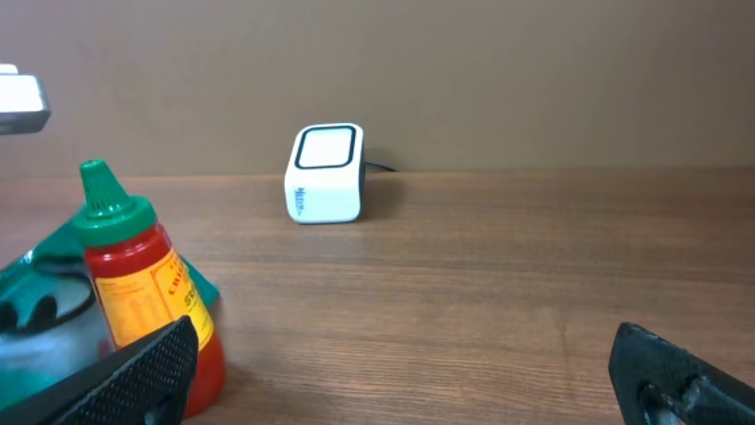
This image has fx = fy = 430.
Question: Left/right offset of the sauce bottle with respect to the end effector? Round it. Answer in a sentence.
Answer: The TCP must translate sideways to align with the sauce bottle, by 16cm left.

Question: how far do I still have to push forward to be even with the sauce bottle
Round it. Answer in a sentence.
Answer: In the gripper's forward direction, the gap from the tips to the sauce bottle measures 14cm.

